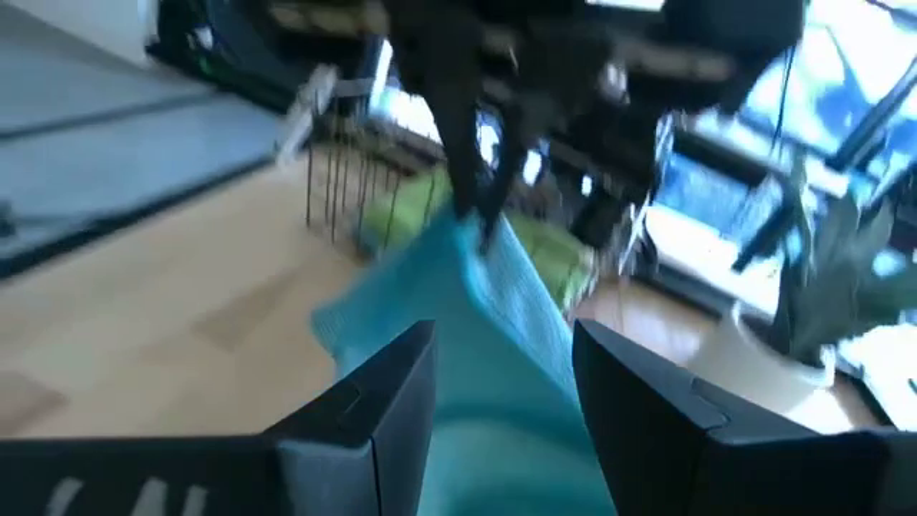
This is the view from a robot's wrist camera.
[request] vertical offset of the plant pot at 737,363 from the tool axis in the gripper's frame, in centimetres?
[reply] Shift 18 centimetres down.
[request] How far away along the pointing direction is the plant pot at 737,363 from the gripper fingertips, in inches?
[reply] 11 inches ahead.
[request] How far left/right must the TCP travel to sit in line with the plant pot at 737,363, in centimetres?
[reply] About 24 centimetres right.
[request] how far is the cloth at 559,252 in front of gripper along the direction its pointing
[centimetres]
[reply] About 32 centimetres, forward only.
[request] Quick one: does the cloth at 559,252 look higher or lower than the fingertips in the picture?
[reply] The cloth at 559,252 is higher in the picture.
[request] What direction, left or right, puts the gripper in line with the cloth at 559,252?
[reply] The answer is right.
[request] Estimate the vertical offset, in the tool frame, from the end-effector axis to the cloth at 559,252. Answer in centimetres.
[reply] It's 9 centimetres down in the gripper's frame.
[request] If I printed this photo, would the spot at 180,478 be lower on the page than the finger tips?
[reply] Yes.
